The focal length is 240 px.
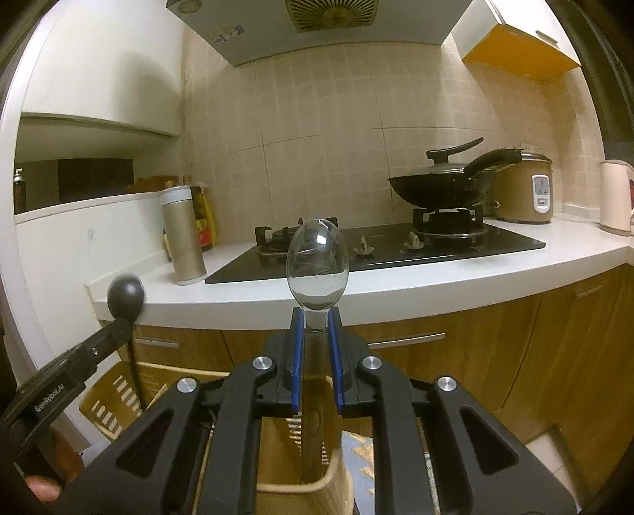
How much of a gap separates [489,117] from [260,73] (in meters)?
0.96

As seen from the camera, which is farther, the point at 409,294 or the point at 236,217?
the point at 236,217

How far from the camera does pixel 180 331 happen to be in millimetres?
390

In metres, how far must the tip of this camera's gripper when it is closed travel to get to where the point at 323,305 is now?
0.01

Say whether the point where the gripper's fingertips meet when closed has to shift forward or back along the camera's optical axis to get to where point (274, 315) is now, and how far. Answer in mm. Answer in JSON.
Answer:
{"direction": "forward", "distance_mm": 215}

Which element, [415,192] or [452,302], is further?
[415,192]

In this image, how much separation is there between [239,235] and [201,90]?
27.06 inches

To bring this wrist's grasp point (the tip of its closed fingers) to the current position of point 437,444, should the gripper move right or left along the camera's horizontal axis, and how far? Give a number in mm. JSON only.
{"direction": "right", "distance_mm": 35}

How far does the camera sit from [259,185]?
2.902 ft

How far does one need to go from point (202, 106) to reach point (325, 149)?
1.894 ft

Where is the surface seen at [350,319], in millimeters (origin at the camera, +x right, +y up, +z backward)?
(49, -86, -332)

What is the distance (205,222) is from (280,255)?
446mm

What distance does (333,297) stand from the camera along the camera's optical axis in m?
0.12

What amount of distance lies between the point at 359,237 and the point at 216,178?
2.082 ft

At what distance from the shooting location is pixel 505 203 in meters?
0.63

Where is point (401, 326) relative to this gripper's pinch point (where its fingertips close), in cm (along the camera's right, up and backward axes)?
(12.5, -6.4, -20.5)

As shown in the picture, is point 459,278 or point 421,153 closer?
point 459,278

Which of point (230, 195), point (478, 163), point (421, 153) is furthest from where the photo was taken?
point (230, 195)

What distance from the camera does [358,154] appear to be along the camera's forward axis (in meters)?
0.82

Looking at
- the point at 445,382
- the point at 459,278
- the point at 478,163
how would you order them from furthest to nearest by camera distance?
the point at 478,163 > the point at 459,278 > the point at 445,382

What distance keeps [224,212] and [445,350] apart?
891mm

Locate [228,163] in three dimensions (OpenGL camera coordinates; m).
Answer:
(-0.346, 0.375, -0.871)

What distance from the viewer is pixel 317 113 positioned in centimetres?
78.9

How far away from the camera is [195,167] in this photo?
2.910 feet

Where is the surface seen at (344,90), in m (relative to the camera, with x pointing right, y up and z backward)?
(0.107, 0.626, -0.752)

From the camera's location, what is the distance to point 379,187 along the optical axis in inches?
33.05

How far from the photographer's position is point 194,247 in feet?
1.51
